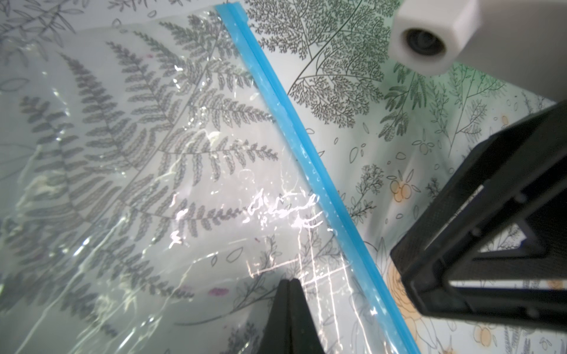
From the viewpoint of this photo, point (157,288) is 8.2 centimetres away.
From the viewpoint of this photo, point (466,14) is 7.6 centimetres away.
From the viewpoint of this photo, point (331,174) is 11.7 centimetres away.
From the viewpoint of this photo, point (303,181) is 11.1 centimetres away.
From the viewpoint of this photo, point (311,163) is 11.4 centimetres away.
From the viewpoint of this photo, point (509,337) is 14.1 centimetres away.
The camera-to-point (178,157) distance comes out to 9.3 centimetres.
